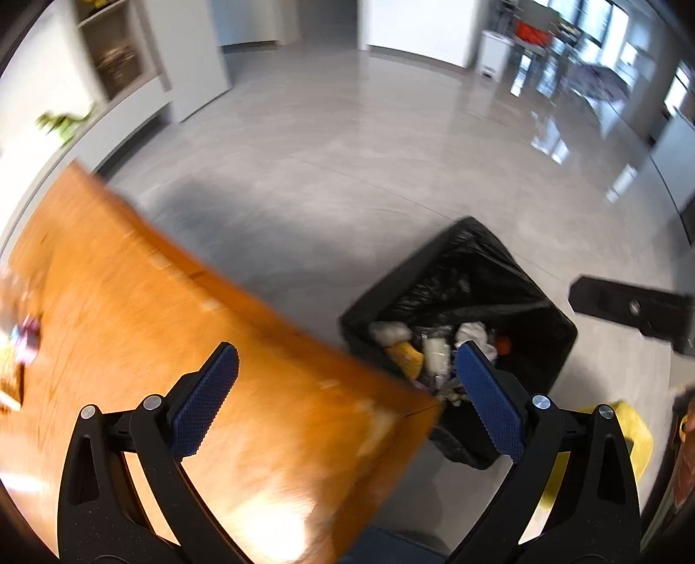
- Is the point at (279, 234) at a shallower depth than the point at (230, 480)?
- Nope.
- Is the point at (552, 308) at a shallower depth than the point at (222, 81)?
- Yep.
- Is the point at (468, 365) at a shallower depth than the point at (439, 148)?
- Yep.
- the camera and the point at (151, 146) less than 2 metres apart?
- Yep.
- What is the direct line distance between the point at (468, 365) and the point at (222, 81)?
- 1.701 metres.
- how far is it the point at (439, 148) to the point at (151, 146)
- 1.374 metres.
